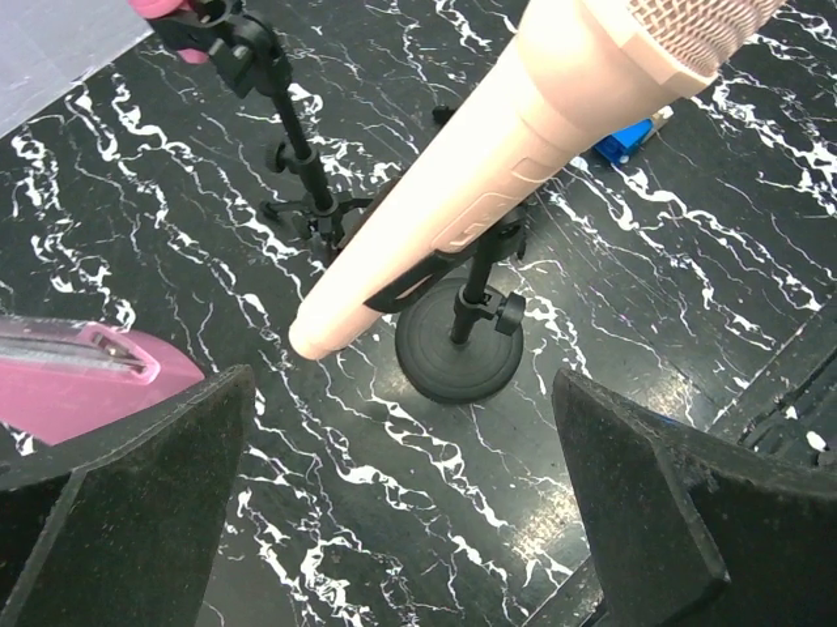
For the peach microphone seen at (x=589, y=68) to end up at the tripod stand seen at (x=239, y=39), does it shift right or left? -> Left
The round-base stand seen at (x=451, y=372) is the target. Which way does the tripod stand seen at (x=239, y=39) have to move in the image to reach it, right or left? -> Right
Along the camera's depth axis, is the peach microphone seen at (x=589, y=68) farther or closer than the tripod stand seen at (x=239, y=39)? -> Closer
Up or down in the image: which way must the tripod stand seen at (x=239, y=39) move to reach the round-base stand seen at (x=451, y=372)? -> Down
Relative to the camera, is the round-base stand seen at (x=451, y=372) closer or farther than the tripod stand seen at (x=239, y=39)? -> Farther
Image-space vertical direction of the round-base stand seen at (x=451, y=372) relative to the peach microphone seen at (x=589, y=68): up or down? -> Down
